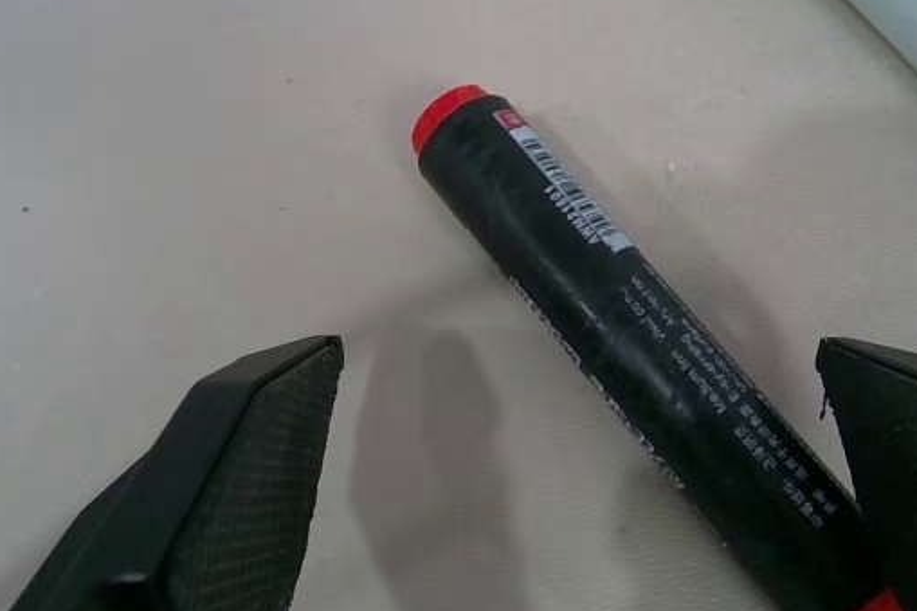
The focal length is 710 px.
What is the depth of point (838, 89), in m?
0.13
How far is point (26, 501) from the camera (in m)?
0.11
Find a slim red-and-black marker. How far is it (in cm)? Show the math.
Location: (672, 383)
Opposite edges: (652, 454), (747, 377)
Size in pixels = sqrt((747 - 652)^2 + (454 - 377)^2) = 122 px
True size: about 1.7 cm
Depth = focal length * true size / size in pixels = 710 * 1.7 / 122 = 9.9 cm
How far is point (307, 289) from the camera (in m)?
0.12
